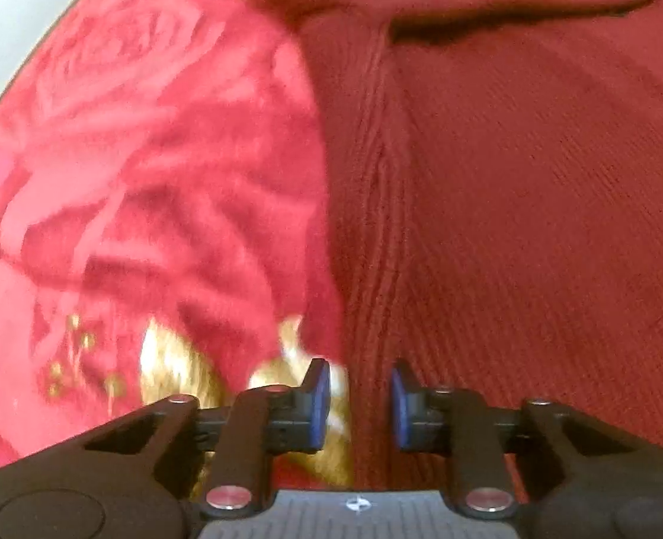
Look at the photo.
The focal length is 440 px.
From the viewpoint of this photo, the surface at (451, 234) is 0.177 m away.
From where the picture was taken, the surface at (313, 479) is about 0.142 m away.
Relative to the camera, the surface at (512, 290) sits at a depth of 0.164 m.
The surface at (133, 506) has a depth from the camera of 0.055 m.
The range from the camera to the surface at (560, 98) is 0.210 m.
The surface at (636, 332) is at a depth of 0.149 m.
